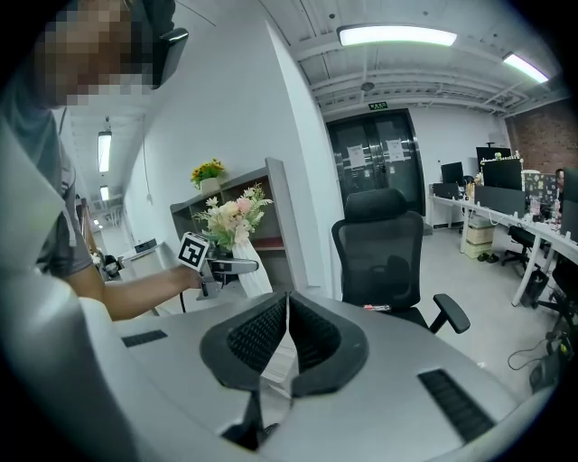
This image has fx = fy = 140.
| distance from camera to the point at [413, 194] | 78.4 in |
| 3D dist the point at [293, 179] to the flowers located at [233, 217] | 11.6 in |
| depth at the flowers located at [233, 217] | 11.1 in |
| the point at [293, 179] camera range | 19.2 in |
